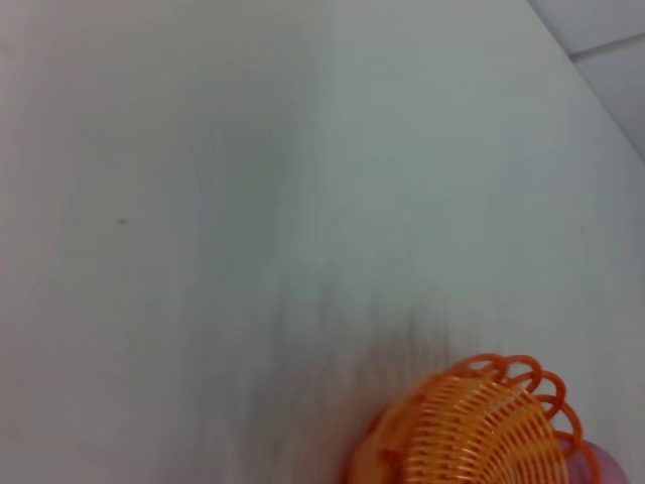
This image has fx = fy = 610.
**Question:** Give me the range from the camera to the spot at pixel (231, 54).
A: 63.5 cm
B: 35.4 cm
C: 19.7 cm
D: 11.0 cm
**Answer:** C

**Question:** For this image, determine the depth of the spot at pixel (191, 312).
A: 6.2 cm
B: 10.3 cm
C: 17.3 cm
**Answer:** C

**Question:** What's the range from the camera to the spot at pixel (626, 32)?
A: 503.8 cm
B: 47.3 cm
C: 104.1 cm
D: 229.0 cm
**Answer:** B

